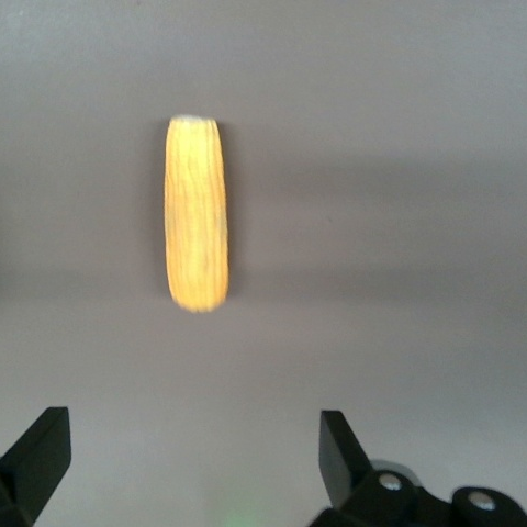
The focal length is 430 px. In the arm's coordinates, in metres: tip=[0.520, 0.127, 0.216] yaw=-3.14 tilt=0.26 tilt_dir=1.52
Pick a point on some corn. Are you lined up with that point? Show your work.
Corn: pixel (198, 214)
Spot straight below the gripper: (213, 255)
Offset right in the picture ~ -0.011 m
Offset up in the picture ~ 0.034 m
Picture right, in the arm's axes = (cos(yaw), sin(yaw)) = (cos(-3.14), sin(-3.14)) = (-1.000, -0.002)
Picture up, in the arm's axes = (-sin(yaw), cos(yaw)) = (0.002, -1.000)
Move = offset right * picture right + offset up * picture up = -0.011 * (-1.000, -0.002) + 0.034 * (0.002, -1.000) = (0.011, -0.034) m
New position = tip + move = (0.520, 0.127) + (0.011, -0.034) = (0.531, 0.093) m
Distance to move = sqrt(0.011**2 + (-0.034)**2) = 0.036 m
Lined up (within 0.02 m)? 0.036 >= 0.02, so no
